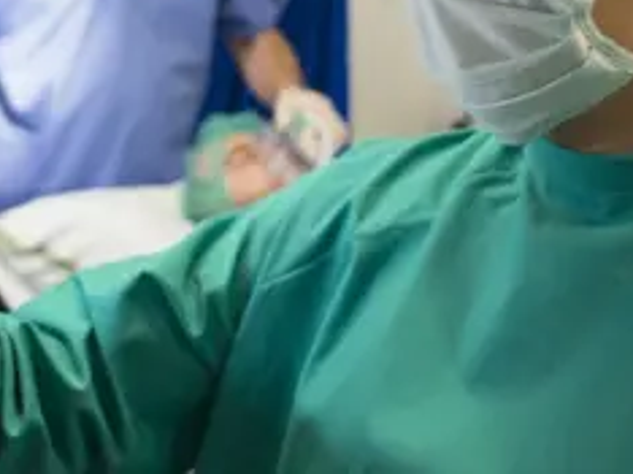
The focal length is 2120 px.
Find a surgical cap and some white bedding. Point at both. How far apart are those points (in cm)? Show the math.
Surgical cap: at (212, 166), depth ≈ 312.2 cm
White bedding: at (77, 237), depth ≈ 302.6 cm
Offset across the image ≈ 22.1 cm
Depth offset = 312.2 − 302.6 = 9.6 cm
Straight-line distance = √(offset across the image² + depth offset²) = √(22.1² + 9.6²) = 24.1 cm
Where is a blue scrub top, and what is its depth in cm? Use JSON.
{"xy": [90, 28], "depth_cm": 317.6}
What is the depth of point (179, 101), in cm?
325.5
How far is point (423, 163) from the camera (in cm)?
206.5
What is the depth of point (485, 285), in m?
1.966
